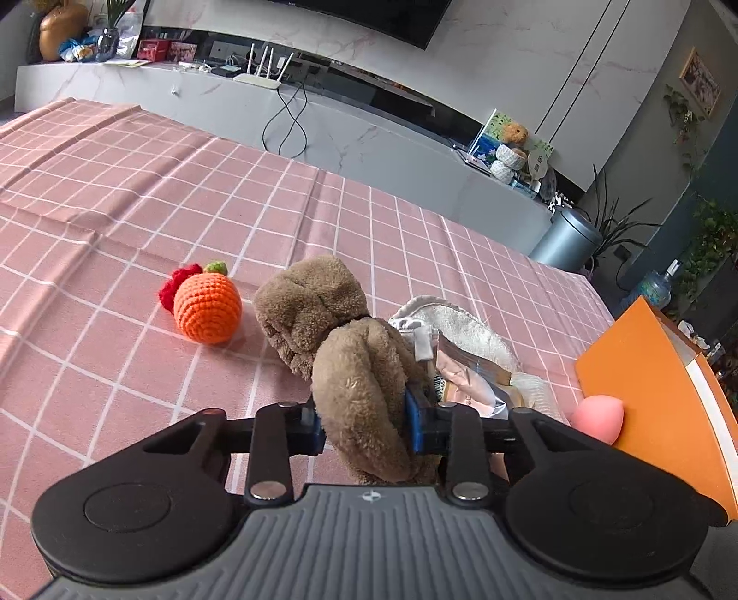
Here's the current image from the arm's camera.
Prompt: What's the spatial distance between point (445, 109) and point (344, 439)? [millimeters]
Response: Close to 1700 mm.

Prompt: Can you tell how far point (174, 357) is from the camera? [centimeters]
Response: I'd estimate 18.2 cm.

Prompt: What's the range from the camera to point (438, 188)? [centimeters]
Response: It's 145.4 cm away.

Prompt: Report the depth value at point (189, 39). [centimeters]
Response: 112.2 cm.

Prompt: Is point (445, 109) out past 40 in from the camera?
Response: yes

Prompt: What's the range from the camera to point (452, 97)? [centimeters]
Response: 138.3 cm or so.

